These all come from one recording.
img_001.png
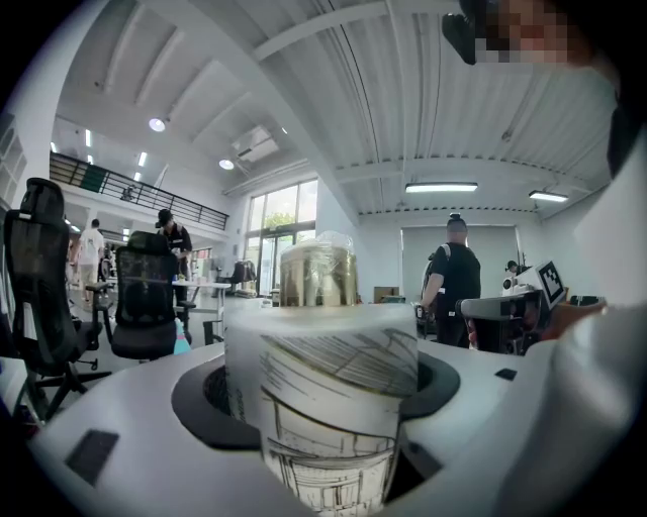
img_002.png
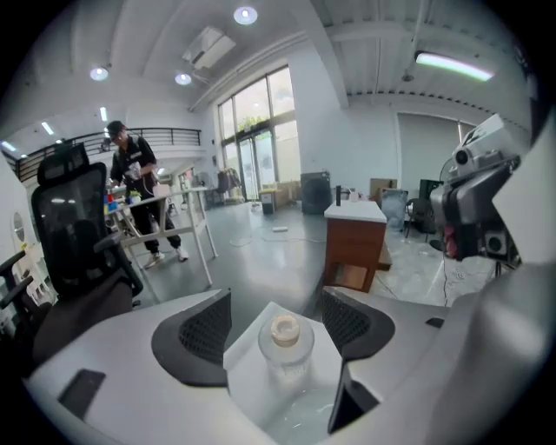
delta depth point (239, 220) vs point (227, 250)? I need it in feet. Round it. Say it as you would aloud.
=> Four feet
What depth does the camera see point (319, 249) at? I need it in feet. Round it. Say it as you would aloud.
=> Five feet
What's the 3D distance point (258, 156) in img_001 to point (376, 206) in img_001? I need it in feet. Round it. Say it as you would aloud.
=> Fifteen feet
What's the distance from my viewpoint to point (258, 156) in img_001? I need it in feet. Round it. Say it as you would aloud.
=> Fifteen feet
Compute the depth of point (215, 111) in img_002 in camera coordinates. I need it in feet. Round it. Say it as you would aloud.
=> Fourteen feet
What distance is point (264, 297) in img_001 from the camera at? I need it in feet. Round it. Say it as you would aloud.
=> Seventeen feet
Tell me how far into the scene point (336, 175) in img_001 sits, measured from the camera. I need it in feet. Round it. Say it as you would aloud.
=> Seven feet
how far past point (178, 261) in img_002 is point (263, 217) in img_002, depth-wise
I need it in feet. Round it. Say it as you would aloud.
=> Five feet
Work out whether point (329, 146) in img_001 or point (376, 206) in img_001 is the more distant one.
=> Point (376, 206) in img_001
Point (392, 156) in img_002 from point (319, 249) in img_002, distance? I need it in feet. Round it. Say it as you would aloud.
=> Nine feet
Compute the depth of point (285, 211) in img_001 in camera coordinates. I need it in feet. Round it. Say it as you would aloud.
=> Eighteen feet
